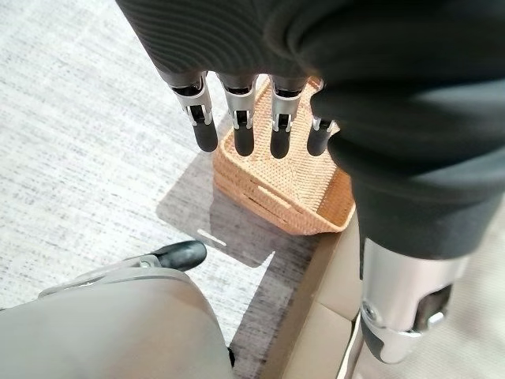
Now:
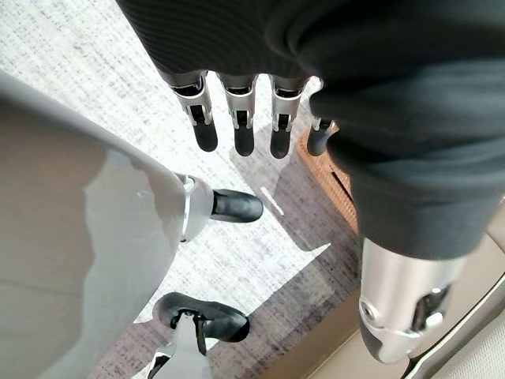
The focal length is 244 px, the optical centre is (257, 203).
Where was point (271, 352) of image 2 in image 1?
[260, 367]
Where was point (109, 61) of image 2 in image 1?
[5, 174]
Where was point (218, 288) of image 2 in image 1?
hidden
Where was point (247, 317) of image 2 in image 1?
[228, 347]
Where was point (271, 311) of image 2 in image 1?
[247, 332]
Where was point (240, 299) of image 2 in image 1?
hidden
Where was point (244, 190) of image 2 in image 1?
[182, 239]
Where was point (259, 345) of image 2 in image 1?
[249, 366]
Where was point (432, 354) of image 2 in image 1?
hidden
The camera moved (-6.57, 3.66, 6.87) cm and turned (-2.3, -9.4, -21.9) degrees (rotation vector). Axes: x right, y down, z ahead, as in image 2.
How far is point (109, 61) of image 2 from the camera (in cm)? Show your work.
Match in image 1: (5, 174)
Lens distortion: small
With the camera's turn undone = (5, 174) rotated by (2.3, 9.4, 21.9) degrees = (99, 94)
Shift in y = 94 - 61 = 33 px
Pixels from centre = 94 - 203 = -109 px
Depth = (focal length · move down - pixels from centre · move ahead) / shift = (244 · 3.66 - (-109) · 6.87) / 33 = (893.04 - (-748.83)) / 33 = 1641.87 / 33 = 49.8 cm
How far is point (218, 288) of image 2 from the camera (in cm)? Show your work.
Match in image 1: hidden, so can't triangulate
Estimated depth ≈ 52.4 cm
